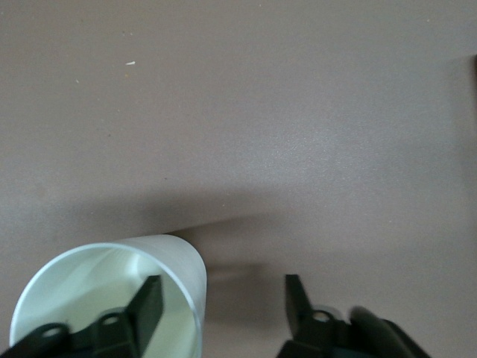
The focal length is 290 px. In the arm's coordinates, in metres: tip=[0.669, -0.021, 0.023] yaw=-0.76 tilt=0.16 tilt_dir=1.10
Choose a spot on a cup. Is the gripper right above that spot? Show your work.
Cup: pixel (93, 279)
Spot straight below the gripper: (221, 285)
Error right in the image ≈ -0.068 m
Error up in the image ≈ 0.007 m
Image right, in the arm's axes = (cos(yaw), sin(yaw)) = (cos(-0.76), sin(-0.76)) = (0.725, -0.689)
Image up, in the arm's axes = (-sin(yaw), cos(yaw)) = (0.689, 0.725)
Move = error right · image right + error up · image up = -0.068 · (0.725, -0.689) + 0.007 · (0.689, 0.725) = (-0.044, 0.052) m
New position = tip + move = (0.669, -0.021) + (-0.044, 0.052) = (0.625, 0.031) m
Length of the move = √((-0.044)² + 0.052²) = 0.068 m
Lined up (within 0.02 m)? 0.068 ≥ 0.02, so no
